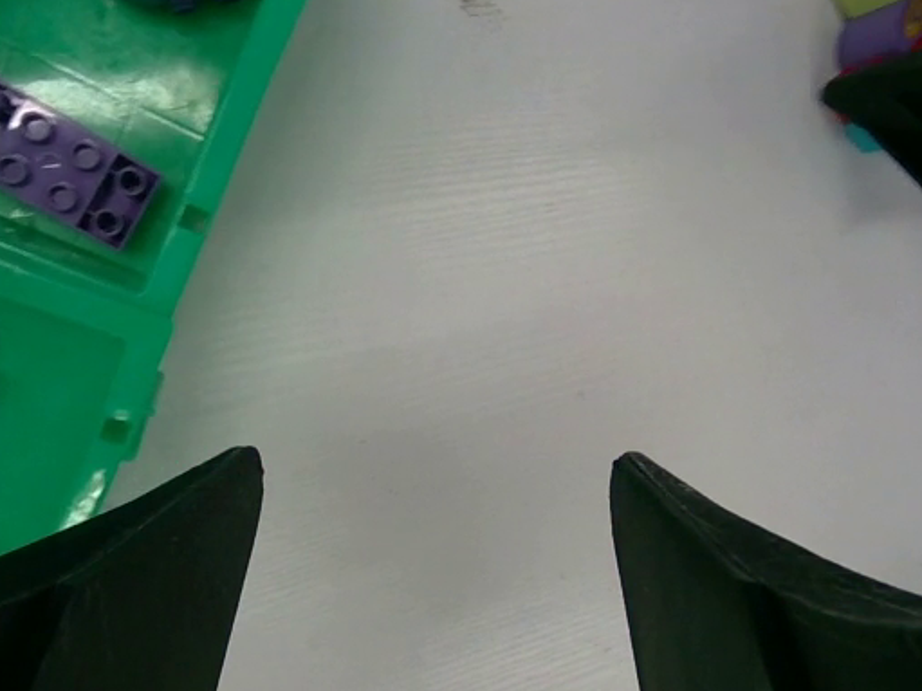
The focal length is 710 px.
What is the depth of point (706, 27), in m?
0.32
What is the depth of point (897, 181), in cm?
37.8
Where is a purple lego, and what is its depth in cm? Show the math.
Pixel: (4, 138)
Endpoints: (25, 201), (71, 119)
Apparent size = √((71 − 25)² + (201 − 119)²) = 94 px
True size ≈ 3.1 cm
Distance = focal length × true size / apparent size = 710 × 3.1 / 94 = 23.4 cm
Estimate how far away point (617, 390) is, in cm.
34.2
